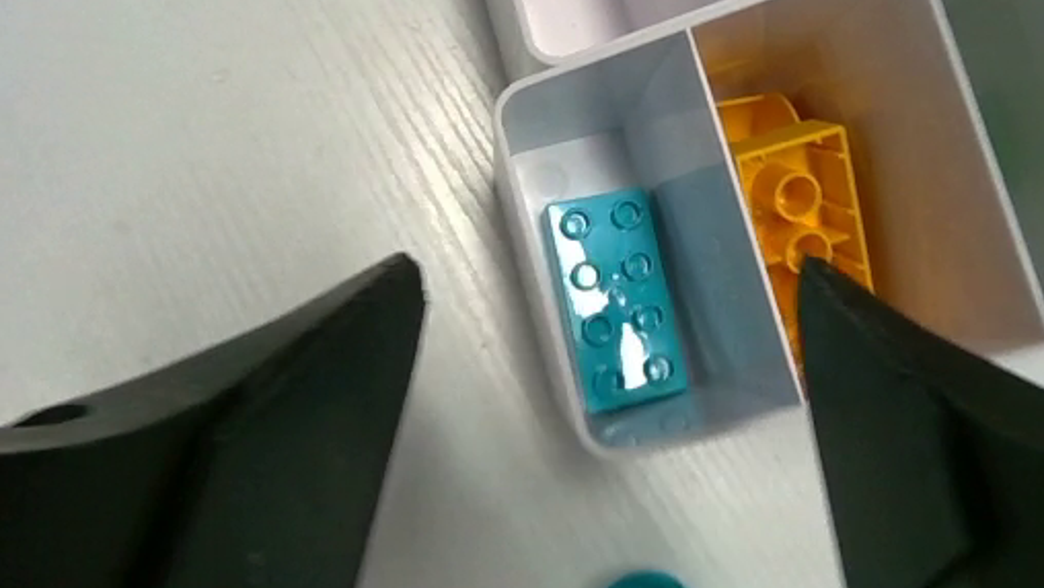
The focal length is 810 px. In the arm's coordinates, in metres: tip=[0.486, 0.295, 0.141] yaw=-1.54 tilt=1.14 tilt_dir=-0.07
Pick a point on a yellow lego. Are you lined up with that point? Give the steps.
Yellow lego: pixel (794, 163)
Where the gripper would land if it went straight down: (553, 316)
Error right in the image ≈ 0.058 m
Error up in the image ≈ 0.038 m
Image right, in the arm's axes = (cos(yaw), sin(yaw)) = (cos(-1.54), sin(-1.54)) = (0.031, -1.000)
Image up, in the arm's axes = (-sin(yaw), cos(yaw)) = (1.000, 0.031)
Move = error right × image right + error up × image up = 0.058 × (0.031, -1.000) + 0.038 × (1.000, 0.031) = (0.040, -0.057) m
Goal = tip + move = (0.486, 0.295) + (0.040, -0.057) = (0.526, 0.238) m
Distance to move = √(0.040² + (-0.057)²) = 0.070 m
Lined up (within 0.02 m)? 0.070 ≥ 0.02, so no
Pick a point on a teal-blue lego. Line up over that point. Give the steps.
Teal-blue lego: pixel (615, 299)
Where the gripper would land if it went straight down: (553, 316)
Error right in the image ≈ 0.018 m
Error up in the image ≈ 0.005 m
Image right, in the arm's axes = (cos(yaw), sin(yaw)) = (cos(-1.54), sin(-1.54)) = (0.031, -1.000)
Image up, in the arm's axes = (-sin(yaw), cos(yaw)) = (1.000, 0.031)
Move = error right × image right + error up × image up = 0.018 × (0.031, -1.000) + 0.005 × (1.000, 0.031) = (0.006, -0.018) m
Goal = tip + move = (0.486, 0.295) + (0.006, -0.018) = (0.492, 0.277) m
Distance to move = √(0.006² + (-0.018)²) = 0.019 m
Lined up already (within 0.02 m)? 0.019 < 0.02, so yes
